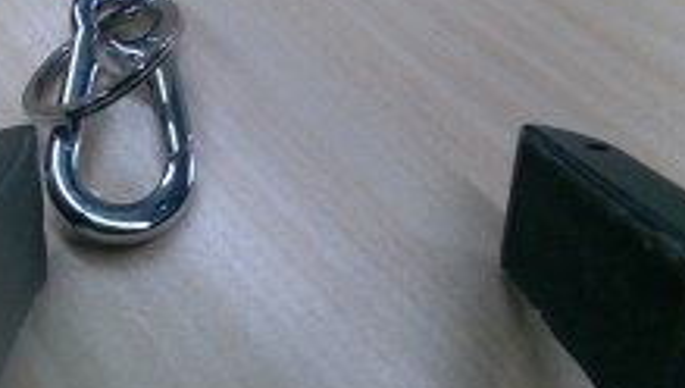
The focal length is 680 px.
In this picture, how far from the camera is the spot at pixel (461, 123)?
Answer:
12.3 centimetres.
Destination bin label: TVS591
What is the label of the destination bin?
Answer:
The destination bin label is TVS591.
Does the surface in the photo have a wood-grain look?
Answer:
Yes, it does.
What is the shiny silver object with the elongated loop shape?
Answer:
It is a metal carabiner.
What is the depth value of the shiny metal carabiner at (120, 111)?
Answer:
11.3 centimetres.
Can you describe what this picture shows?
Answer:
A shiny metal carabiner with a ring through it lies on a light wood-grain surface between two dark gripper fingers.
